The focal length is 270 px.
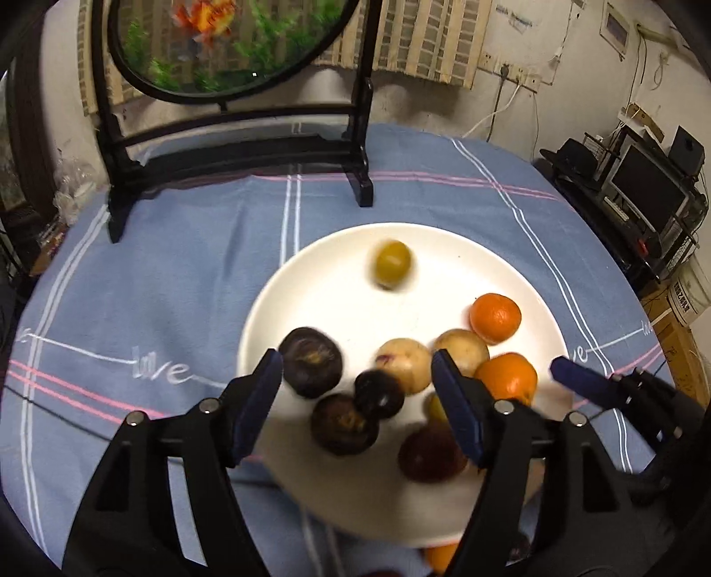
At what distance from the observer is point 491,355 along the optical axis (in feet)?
0.67

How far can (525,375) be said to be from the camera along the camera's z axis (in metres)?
0.14

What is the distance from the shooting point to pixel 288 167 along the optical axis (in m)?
0.37

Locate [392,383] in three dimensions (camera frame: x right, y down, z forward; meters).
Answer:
(0.021, 0.057, 0.146)

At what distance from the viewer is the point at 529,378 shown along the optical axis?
135 mm

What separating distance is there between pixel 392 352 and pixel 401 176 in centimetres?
27.9

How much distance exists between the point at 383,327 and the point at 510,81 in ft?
3.83

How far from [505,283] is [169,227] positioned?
0.36m

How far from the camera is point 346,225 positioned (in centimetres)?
30.2

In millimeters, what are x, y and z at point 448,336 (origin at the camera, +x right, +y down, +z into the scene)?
(65, 39, 183)

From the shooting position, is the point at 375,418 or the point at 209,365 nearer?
the point at 375,418

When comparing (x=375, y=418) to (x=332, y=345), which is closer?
(x=375, y=418)

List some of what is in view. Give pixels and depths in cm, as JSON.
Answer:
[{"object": "olive-green fruit", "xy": [392, 264], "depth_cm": 20.9}, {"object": "white plate", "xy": [444, 249], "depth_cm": 24.8}, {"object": "black stand", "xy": [231, 147], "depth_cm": 29.3}]

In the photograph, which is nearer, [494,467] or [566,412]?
[494,467]

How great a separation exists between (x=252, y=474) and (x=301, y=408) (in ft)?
0.19

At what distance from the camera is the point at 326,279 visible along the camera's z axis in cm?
22.1

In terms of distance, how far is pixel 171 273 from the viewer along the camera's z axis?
0.22 meters

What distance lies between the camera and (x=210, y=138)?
391mm
